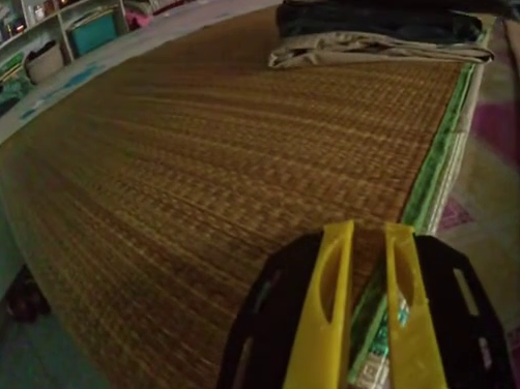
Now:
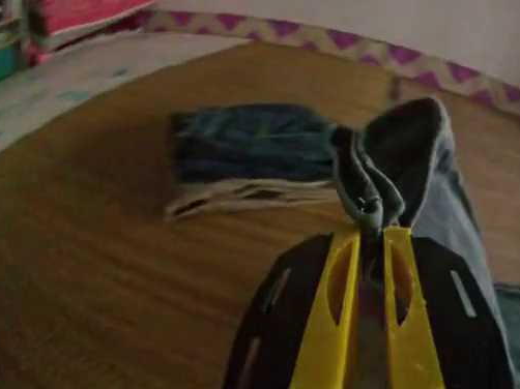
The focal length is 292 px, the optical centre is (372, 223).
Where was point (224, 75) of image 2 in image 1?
hidden
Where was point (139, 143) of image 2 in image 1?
[244, 40]
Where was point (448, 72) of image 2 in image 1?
out of view
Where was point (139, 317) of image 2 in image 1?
[220, 128]
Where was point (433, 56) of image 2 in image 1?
out of view
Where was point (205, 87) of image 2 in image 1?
hidden
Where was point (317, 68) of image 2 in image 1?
hidden
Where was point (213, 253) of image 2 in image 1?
[314, 85]
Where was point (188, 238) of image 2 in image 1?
[288, 78]
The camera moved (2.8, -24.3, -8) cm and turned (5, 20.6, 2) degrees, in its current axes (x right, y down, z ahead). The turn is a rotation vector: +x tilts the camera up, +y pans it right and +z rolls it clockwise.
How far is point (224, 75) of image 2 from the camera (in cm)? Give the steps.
Same point in image 1: hidden, so can't triangulate
Depth ≈ 120.0 cm
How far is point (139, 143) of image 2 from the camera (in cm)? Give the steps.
Same point in image 1: (244, 40)
Lens distortion: too large to triangulate
Depth ≈ 66.8 cm
